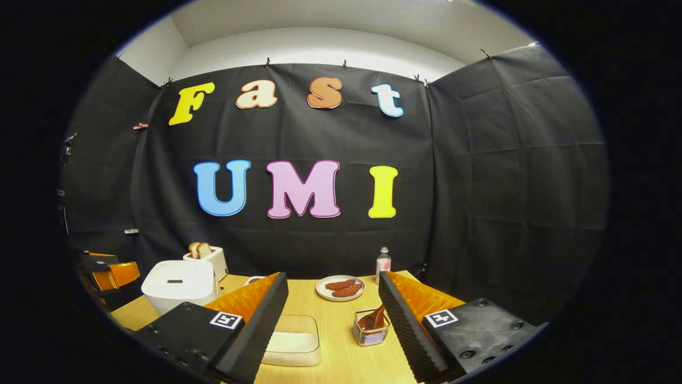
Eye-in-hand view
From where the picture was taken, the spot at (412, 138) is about 41.9 inches away.
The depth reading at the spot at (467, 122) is 33.9 inches.
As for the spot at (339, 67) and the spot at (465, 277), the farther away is the spot at (339, 67).
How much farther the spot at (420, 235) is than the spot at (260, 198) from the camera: 7.1 inches.
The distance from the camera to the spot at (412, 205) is 40.0 inches.
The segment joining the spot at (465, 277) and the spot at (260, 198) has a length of 45.7 inches.
